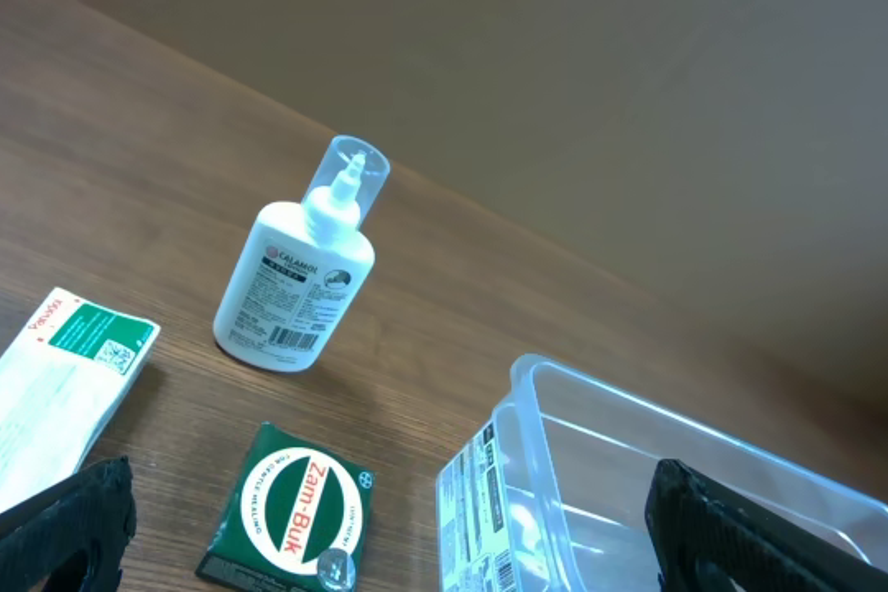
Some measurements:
Verify: TCP axis passes within 2 cm of the small white bottle. no
What up/down adjustment of the end effector, in its own frame, centers it on the green packet, in centimetres? 11.1 cm down
Is it a move to the right to line the TCP up with the green packet? no
Distance, please: fingertips to the container at 581,438. Measure in centimetres. 22.5 cm
Quick check: fingertips to the small white bottle, along the approach axis, how far, in centimetres? 17.0 cm
Report the depth value at the green packet. Measure in centimetres. 23.3 cm
